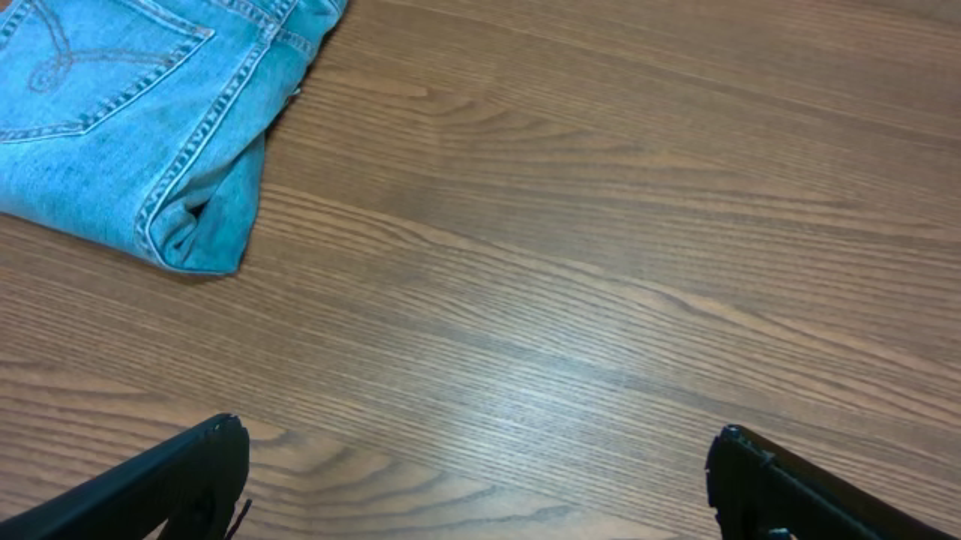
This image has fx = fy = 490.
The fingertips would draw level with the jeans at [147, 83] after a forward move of 0.286 meters.
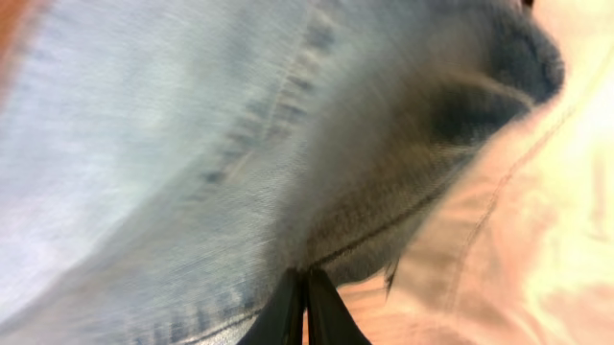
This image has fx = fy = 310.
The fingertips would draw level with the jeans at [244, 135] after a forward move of 0.081 meters.
